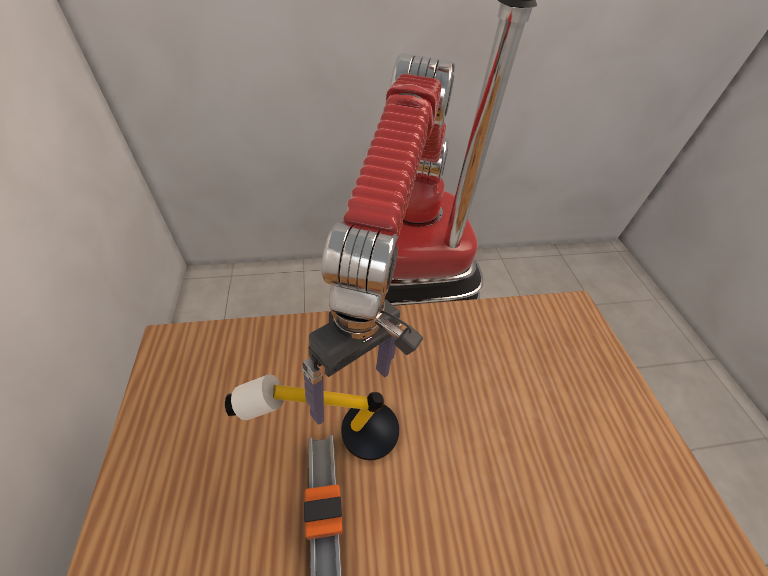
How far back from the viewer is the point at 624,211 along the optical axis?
2.283m

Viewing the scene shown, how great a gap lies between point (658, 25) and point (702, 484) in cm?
170.3

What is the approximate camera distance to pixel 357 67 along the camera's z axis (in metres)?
1.451

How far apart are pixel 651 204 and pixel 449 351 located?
206.8cm

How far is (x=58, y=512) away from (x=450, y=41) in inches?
78.55

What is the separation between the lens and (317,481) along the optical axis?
27.10 inches

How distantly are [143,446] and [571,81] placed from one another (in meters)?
1.979

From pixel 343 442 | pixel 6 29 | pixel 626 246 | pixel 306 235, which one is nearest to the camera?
pixel 343 442

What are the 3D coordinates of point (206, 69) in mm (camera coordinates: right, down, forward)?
(-660, -813, 1380)

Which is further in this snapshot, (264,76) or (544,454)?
(264,76)

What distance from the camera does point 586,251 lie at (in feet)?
7.846

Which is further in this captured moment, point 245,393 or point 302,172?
point 302,172

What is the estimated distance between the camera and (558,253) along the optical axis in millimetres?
2362

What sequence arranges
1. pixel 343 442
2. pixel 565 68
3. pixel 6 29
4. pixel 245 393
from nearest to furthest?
pixel 245 393 → pixel 343 442 → pixel 6 29 → pixel 565 68

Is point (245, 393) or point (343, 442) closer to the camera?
point (245, 393)

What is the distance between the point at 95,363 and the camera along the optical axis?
1236 millimetres

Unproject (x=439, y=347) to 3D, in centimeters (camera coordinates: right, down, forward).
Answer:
(13.6, 14.6, 90.9)

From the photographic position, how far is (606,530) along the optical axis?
677 mm

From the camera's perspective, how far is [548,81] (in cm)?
160.4

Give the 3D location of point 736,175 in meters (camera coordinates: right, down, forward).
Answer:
(1.672, -0.534, 1.760)

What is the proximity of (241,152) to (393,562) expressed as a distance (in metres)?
1.605

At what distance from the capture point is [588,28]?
1467mm

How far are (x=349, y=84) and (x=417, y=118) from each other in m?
1.156
